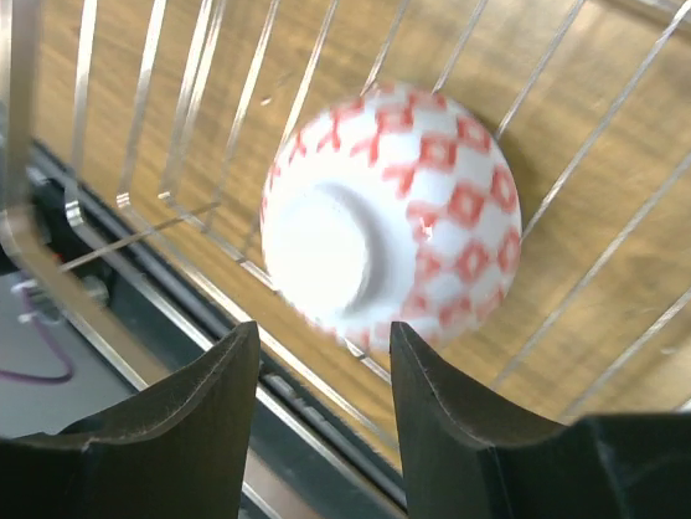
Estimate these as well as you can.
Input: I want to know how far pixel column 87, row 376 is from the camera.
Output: 47.1 cm.
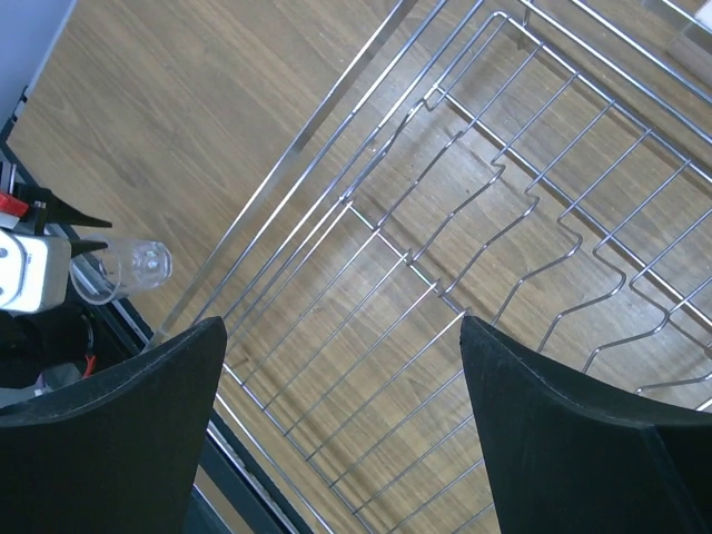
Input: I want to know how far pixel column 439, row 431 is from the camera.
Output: 36.7 cm.
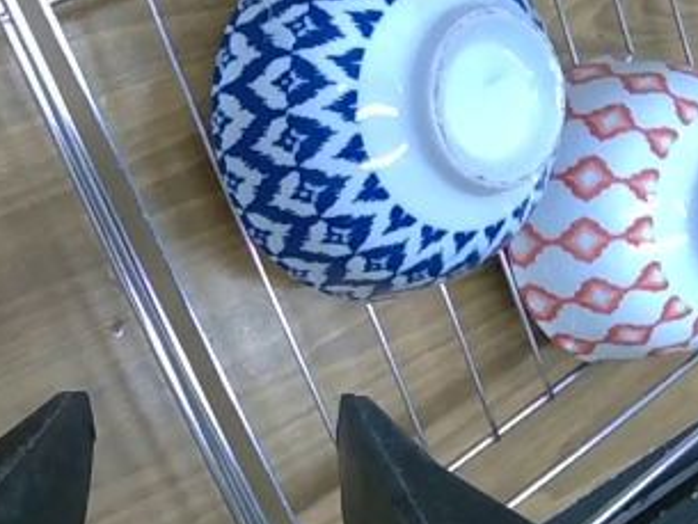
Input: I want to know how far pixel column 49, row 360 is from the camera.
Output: 26.5 cm.
